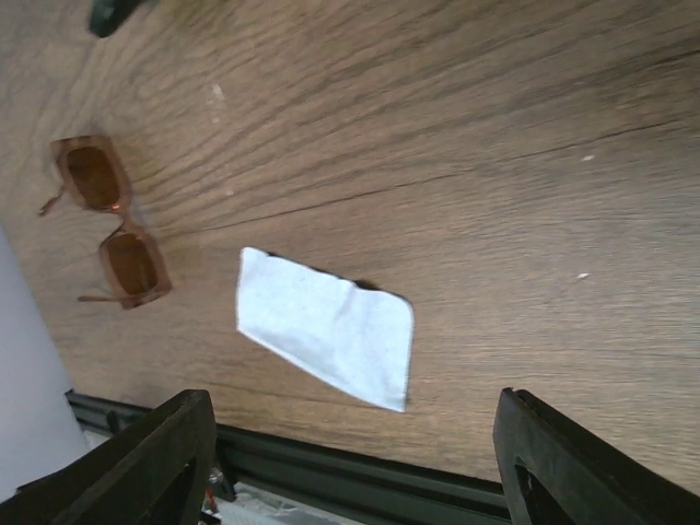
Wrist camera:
What is the fingertip distance to the cloth at (343, 333)? [centimetres]
Answer:
17.1 centimeters
